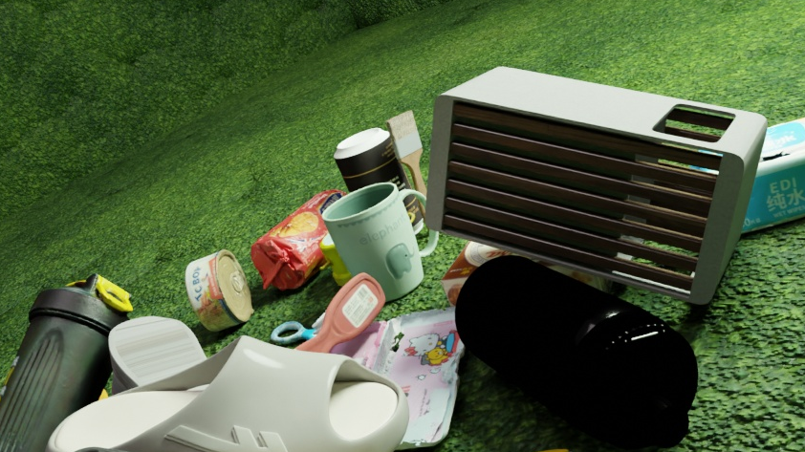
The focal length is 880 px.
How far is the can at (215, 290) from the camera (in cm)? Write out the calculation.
Opposite edges: (206, 256), (230, 327)
Real size across the line of sight ≈ 8.6 cm
Size in the image = √((230 − 206)² + (327 − 256)²) = 75 px
Depth = focal length × real size / size in the image = 880 × 8.6 / 75 = 100.9 cm
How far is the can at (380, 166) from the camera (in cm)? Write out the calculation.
Opposite edges: (374, 127), (416, 232)
Real size across the line of sight ≈ 13.4 cm
Size in the image = √((416 − 374)² + (232 − 127)²) = 113 px
Depth = focal length × real size / size in the image = 880 × 13.4 / 113 = 104.4 cm
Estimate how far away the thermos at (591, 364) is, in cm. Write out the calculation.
Opposite edges: (456, 301), (692, 402)
Real size across the line of sight ≈ 17.2 cm
Size in the image = √((692 − 456)² + (402 − 301)²) = 257 px
Depth = focal length × real size / size in the image = 880 × 17.2 / 257 = 58.9 cm
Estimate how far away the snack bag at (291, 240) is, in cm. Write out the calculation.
Opposite edges: (252, 262), (343, 193)
Real size across the line of sight ≈ 13.9 cm
Size in the image = √((343 − 252)² + (262 − 193)²) = 114 px
Depth = focal length × real size / size in the image = 880 × 13.9 / 114 = 107.3 cm
